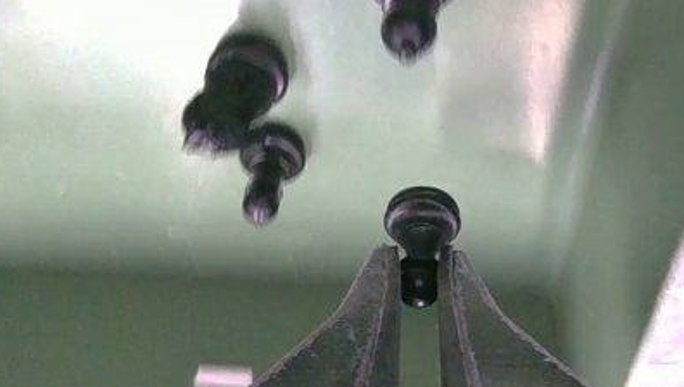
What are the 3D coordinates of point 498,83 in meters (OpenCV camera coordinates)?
(0.036, -0.025, 0.165)

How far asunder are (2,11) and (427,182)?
0.337 ft

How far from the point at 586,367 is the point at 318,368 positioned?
4.23 inches

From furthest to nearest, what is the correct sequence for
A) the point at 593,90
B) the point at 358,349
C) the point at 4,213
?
1. the point at 4,213
2. the point at 593,90
3. the point at 358,349

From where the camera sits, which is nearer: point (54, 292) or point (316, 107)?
point (316, 107)

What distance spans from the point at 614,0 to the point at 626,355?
72mm

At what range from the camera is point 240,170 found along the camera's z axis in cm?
19.2

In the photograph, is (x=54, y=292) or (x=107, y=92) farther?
(x=54, y=292)

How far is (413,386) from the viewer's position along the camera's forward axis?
195 millimetres

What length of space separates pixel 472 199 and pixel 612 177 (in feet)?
0.135

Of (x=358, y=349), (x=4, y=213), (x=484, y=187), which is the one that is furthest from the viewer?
(x=4, y=213)

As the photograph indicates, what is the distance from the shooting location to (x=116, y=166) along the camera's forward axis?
7.74 inches

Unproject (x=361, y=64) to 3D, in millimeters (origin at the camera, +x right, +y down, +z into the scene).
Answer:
(5, -29, 166)

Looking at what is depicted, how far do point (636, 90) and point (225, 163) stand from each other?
101mm

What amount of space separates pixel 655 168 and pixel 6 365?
0.556 ft

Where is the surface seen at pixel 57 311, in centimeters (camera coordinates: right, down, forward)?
(-7.8, 3.3, 21.7)

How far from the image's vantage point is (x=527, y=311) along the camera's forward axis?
0.684 ft

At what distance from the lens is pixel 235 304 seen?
0.705 feet

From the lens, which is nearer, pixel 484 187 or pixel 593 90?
pixel 593 90

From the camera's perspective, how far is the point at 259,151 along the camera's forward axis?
0.178 metres

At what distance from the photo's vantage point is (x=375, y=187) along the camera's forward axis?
0.628ft

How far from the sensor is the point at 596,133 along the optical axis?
0.167m

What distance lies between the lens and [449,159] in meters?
0.182
